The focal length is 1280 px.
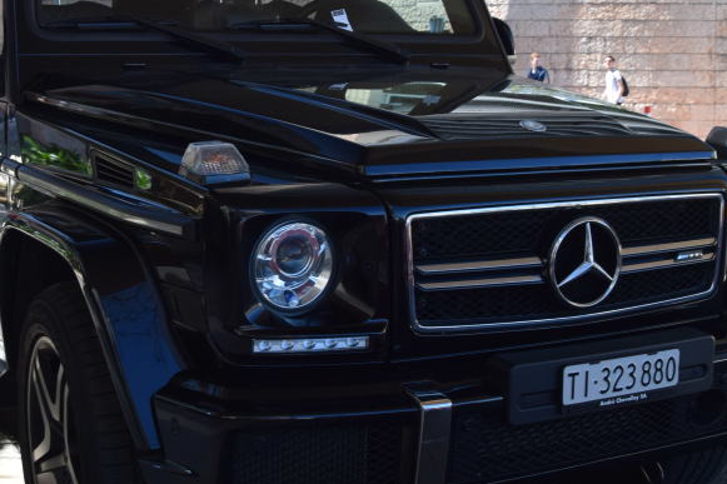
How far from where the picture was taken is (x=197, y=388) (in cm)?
268

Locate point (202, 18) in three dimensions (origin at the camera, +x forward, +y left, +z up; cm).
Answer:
(404, 51, 71)

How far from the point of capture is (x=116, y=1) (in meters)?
3.96

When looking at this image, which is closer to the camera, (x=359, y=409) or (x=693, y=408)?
(x=359, y=409)

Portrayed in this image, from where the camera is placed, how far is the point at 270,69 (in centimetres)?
382

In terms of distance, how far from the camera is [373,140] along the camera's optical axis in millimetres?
2907

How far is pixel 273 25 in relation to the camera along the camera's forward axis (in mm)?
4105

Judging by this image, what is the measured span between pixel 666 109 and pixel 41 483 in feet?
83.7

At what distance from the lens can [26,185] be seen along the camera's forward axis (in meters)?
3.57

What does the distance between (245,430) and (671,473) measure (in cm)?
191

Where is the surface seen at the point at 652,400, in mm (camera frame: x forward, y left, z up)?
(3027, -676, -371)

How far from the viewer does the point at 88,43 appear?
12.7 feet

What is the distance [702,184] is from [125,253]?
4.76 feet

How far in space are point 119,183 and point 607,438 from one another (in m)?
1.31

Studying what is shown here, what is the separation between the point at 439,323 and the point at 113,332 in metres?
0.72

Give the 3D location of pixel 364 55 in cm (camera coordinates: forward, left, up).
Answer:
(413, 0, 61)

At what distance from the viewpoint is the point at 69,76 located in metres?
3.78

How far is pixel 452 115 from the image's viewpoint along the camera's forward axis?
3.23 meters

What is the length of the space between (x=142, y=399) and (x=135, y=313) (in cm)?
19

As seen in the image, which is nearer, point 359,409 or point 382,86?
point 359,409

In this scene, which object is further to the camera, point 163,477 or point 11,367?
point 11,367
